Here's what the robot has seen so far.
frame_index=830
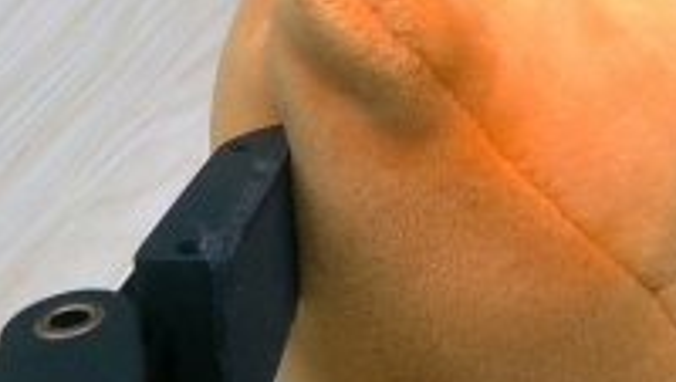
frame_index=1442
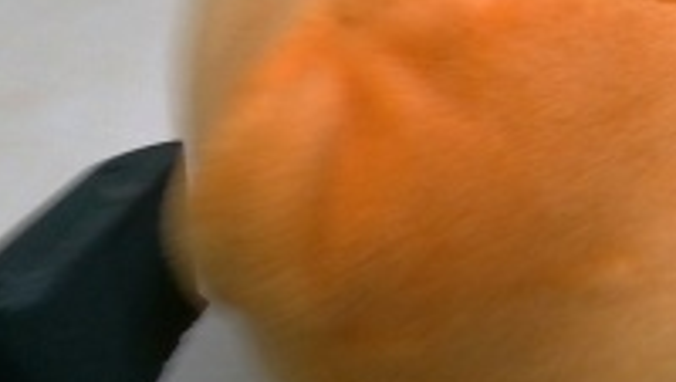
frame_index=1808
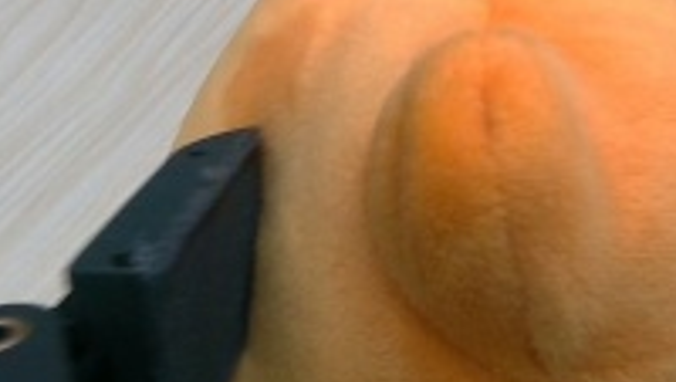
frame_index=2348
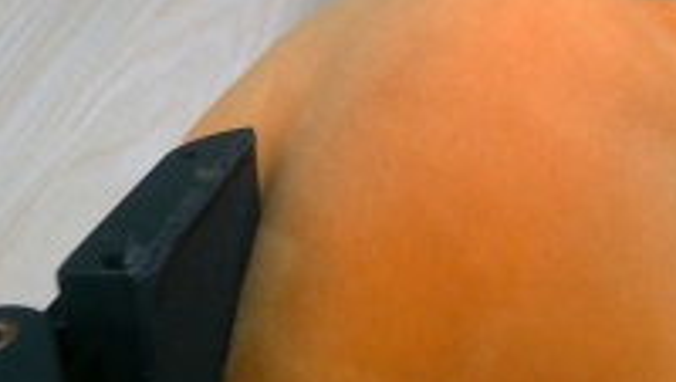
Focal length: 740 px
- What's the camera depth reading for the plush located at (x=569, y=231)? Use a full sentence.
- The photo places the plush located at (x=569, y=231) at a depth of 86 millimetres.
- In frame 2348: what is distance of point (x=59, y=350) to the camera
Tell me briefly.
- Point (x=59, y=350) has a depth from the camera of 70 millimetres.
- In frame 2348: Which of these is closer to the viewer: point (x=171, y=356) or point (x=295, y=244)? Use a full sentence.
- Between point (x=171, y=356) and point (x=295, y=244), the one closer to the camera is point (x=171, y=356).
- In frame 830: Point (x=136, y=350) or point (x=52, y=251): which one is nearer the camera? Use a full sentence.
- Checking point (x=136, y=350) against point (x=52, y=251), the one with less depth is point (x=136, y=350).
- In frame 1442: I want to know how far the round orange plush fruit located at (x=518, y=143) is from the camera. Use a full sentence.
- The estimated depth of the round orange plush fruit located at (x=518, y=143) from the camera is 65 millimetres.
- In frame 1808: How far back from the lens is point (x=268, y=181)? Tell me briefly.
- Looking through the camera, point (x=268, y=181) is about 90 millimetres away.
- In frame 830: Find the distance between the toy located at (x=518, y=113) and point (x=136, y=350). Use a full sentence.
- The segment joining the toy located at (x=518, y=113) and point (x=136, y=350) has a length of 46 millimetres.
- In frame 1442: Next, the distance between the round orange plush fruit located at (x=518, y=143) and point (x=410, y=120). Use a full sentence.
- The estimated distance from point (x=410, y=120) to the round orange plush fruit located at (x=518, y=143) is 10 millimetres.
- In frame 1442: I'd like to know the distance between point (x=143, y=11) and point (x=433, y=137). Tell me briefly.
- The distance of point (x=143, y=11) from point (x=433, y=137) is about 165 millimetres.
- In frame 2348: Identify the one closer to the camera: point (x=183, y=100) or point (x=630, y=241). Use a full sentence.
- Between point (x=183, y=100) and point (x=630, y=241), the lens is nearest to point (x=630, y=241).
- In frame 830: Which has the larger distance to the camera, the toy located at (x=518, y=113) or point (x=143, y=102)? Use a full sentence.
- Depth comparison of the toy located at (x=518, y=113) and point (x=143, y=102): the farther is point (x=143, y=102).
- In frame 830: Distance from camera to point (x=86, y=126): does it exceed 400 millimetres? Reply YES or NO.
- NO.
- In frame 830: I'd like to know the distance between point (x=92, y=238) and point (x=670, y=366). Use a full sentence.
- The direct distance between point (x=92, y=238) and point (x=670, y=366) works out to 174 millimetres.
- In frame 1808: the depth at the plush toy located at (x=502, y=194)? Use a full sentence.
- The plush toy located at (x=502, y=194) is at a depth of 69 millimetres.
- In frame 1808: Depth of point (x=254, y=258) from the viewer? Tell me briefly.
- The distance between the lens and point (x=254, y=258) is 89 millimetres.
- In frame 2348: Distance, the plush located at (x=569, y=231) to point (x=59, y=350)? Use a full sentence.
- The vector from the plush located at (x=569, y=231) to point (x=59, y=350) has a length of 55 millimetres.
